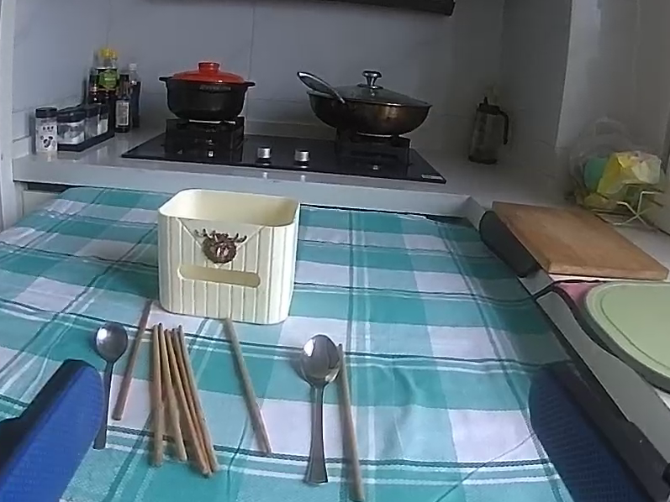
1. Across, is the red-lidded pot bigger than 50 centimetres? Write 1 for yes and 0 for no.
0
2. Of the two, the stove near (186, 142) and the cutting board near (568, 240), which one is farther back?
The stove
3. Calculate the distance from the cutting board near (568, 240) to the red-lidded pot near (204, 92). Roughly is fine. Say it as you would aloud.
Ninety-one centimetres
